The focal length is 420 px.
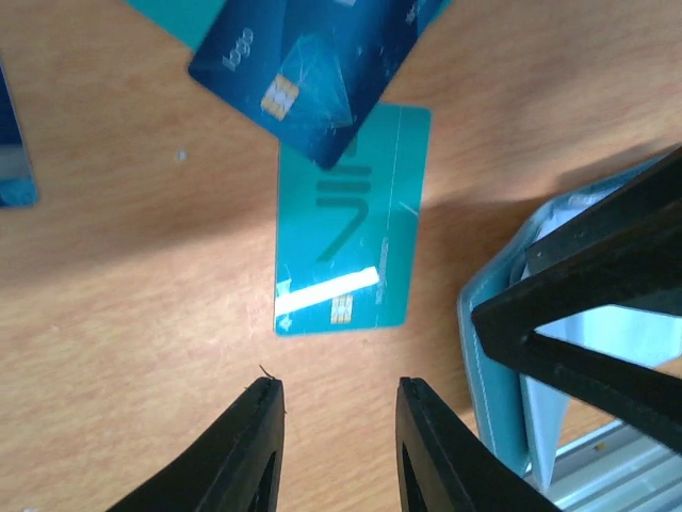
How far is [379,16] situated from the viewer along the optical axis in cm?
13.1

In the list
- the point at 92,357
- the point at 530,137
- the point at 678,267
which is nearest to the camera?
the point at 678,267

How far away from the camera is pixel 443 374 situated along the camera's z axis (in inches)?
7.40

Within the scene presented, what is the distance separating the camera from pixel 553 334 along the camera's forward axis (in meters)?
0.179

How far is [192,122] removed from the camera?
125 millimetres

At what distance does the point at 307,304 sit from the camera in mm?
156

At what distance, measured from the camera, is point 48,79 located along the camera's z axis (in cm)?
11.1

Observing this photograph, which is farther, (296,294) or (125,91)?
(296,294)

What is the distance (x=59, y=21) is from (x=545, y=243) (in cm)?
15.3

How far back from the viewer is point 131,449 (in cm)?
15.2

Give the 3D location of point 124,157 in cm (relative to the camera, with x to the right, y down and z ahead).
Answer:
(-6.3, -2.8, 12.2)

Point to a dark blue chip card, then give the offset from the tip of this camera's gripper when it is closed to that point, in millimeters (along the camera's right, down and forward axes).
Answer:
[309, 75], offset (-9, -89, 35)

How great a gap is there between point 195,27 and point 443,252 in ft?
0.381

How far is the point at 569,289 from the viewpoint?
0.283 ft

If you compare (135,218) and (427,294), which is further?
(427,294)

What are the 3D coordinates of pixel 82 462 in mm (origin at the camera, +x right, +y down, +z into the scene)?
(-91, 75, 148)

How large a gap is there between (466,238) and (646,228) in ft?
0.322

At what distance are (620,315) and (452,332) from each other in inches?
3.39
